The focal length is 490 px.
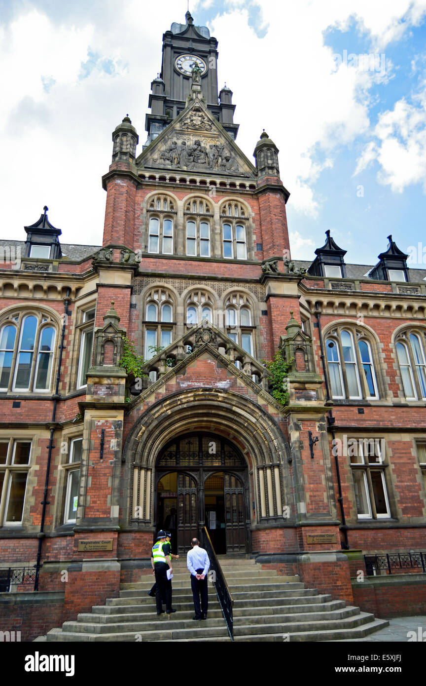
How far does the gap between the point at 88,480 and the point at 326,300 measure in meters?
12.4

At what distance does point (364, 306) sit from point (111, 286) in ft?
35.5

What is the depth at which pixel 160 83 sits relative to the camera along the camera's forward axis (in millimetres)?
35531

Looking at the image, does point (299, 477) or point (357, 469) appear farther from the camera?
point (357, 469)

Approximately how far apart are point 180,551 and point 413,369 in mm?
12281

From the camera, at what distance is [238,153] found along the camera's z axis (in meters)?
21.9

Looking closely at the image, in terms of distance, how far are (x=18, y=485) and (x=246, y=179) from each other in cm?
1514

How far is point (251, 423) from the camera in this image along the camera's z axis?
14.9 meters

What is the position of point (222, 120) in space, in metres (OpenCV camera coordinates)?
(0.67, -16.24, 35.66)

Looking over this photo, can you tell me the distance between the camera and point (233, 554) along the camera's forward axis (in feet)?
49.1

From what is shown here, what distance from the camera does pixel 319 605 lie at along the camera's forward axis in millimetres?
11641

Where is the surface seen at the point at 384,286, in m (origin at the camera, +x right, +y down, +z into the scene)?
(7.67, -2.51, 21.84)

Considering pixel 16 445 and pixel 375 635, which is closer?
pixel 375 635

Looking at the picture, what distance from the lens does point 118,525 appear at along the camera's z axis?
12727mm

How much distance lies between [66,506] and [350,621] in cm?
929

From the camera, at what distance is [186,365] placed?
14922 mm

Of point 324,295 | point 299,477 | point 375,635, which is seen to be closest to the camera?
point 375,635

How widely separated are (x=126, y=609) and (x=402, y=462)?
1188 centimetres

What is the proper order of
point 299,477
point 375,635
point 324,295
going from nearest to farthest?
point 375,635 → point 299,477 → point 324,295

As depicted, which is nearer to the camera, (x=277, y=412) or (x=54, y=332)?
(x=277, y=412)

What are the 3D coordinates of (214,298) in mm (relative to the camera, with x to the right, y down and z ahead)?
(65, -1668, 18438)
